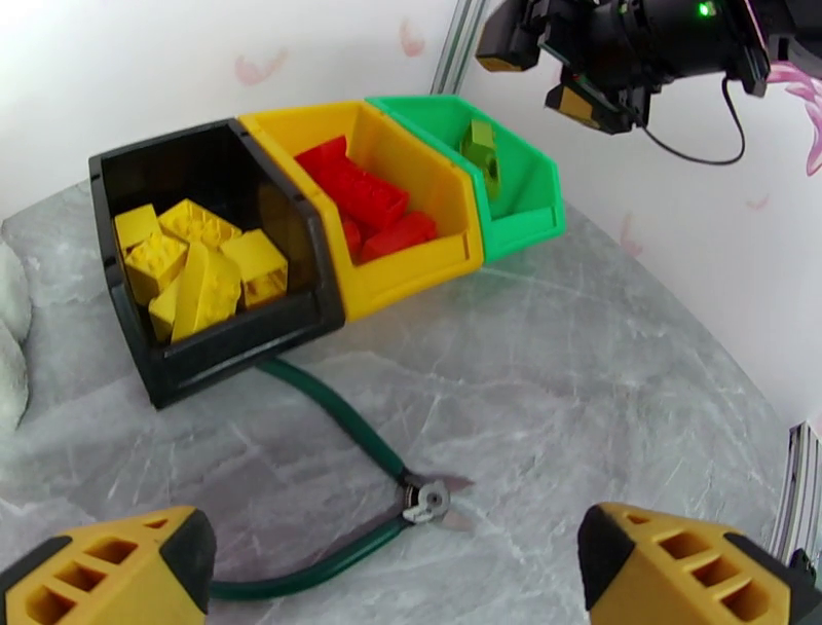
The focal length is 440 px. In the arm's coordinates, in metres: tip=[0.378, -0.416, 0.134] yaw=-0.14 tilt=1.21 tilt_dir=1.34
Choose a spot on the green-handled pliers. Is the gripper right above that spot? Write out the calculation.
Green-handled pliers: at (355, 423)
Spot straight below the gripper: (345, 584)
Error right in the image: about 0.000 m
Error up in the image: about 0.089 m
Image right, in the arm's axes = (cos(yaw), sin(yaw)) = (cos(-0.14), sin(-0.14)) = (0.990, -0.140)
Image up, in the arm's axes = (-sin(yaw), cos(yaw)) = (0.140, 0.990)
Move = error right * image right + error up * image up = 0.000 * (0.990, -0.140) + 0.089 * (0.140, 0.990) = (0.012, 0.088) m
Target = tip + move = (0.378, -0.416) + (0.012, 0.088) = (0.390, -0.328) m
Length of the move = sqrt(0.012^2 + 0.088^2) = 0.089 m
Lined up (within 0.02 m)? 0.089 >= 0.02, so no
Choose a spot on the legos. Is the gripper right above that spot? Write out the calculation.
Legos: at (207, 293)
Spot straight below the gripper: (345, 584)
Error right in the image: about -0.091 m
Error up in the image: about 0.132 m
Image right, in the arm's axes = (cos(yaw), sin(yaw)) = (cos(-0.14), sin(-0.14)) = (0.990, -0.140)
Image up, in the arm's axes = (-sin(yaw), cos(yaw)) = (0.140, 0.990)
Move = error right * image right + error up * image up = -0.091 * (0.990, -0.140) + 0.132 * (0.140, 0.990) = (-0.072, 0.143) m
Target = tip + move = (0.378, -0.416) + (-0.072, 0.143) = (0.306, -0.273) m
Length of the move = sqrt((-0.072)^2 + 0.143^2) = 0.160 m
Lined up (within 0.02 m)? 0.160 >= 0.02, so no
